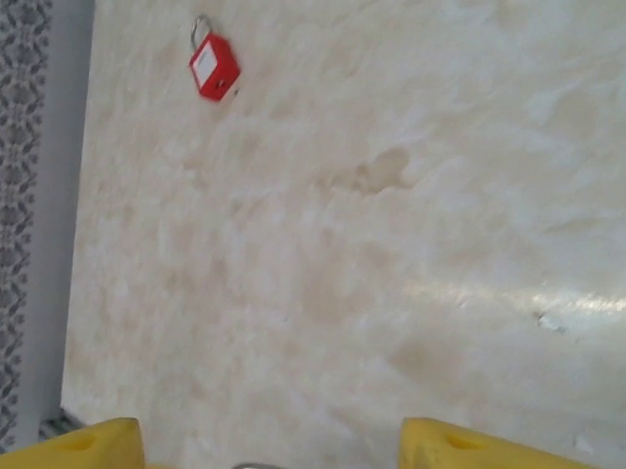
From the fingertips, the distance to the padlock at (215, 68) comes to 15.2 in.
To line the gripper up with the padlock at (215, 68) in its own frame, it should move 1.7 in to the left and 1.3 in up.
